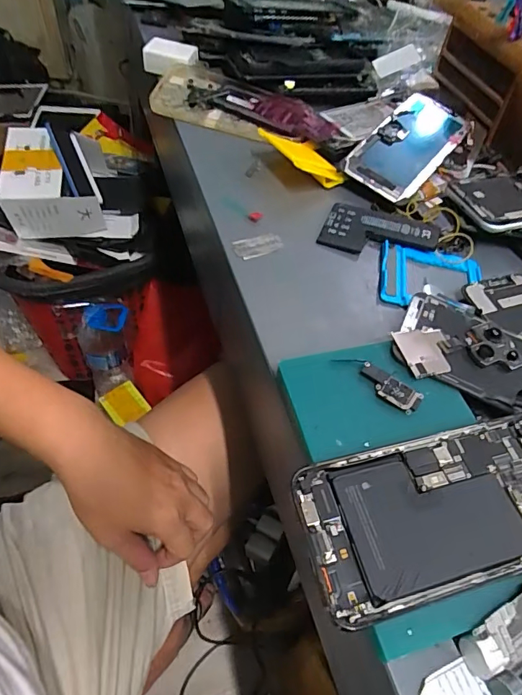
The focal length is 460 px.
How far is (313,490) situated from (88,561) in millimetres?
286

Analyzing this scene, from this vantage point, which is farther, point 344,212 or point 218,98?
point 218,98

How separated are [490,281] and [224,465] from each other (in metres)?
0.323

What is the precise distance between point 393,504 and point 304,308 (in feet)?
0.522

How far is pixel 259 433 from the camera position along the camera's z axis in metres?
0.484

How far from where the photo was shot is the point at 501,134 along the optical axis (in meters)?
0.481

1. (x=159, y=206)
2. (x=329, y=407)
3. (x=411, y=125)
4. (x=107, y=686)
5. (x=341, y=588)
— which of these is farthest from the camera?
(x=159, y=206)

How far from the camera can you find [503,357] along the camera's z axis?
29.7cm

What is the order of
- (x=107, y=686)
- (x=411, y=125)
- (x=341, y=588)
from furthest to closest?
(x=411, y=125)
(x=107, y=686)
(x=341, y=588)

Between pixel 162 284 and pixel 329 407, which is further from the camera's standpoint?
pixel 162 284

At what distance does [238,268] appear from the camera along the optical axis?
0.363 m

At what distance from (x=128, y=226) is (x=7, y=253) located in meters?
0.203

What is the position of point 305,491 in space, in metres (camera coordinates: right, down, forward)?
(0.023, 0.073, 0.231)

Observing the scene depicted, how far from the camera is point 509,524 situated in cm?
22.4

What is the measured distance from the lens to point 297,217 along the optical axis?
40.0 cm

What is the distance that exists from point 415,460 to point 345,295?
14.6cm

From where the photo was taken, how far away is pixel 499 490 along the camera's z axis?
23.6 cm

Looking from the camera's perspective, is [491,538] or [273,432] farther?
[273,432]

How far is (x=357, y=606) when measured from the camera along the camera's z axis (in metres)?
0.203

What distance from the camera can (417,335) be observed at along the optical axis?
30.4 cm

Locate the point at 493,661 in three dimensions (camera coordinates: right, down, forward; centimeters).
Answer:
(10.4, 14.0, 19.5)

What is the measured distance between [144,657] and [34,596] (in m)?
0.121

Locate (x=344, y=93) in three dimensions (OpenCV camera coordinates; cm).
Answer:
(9.5, -28.4, 51.6)
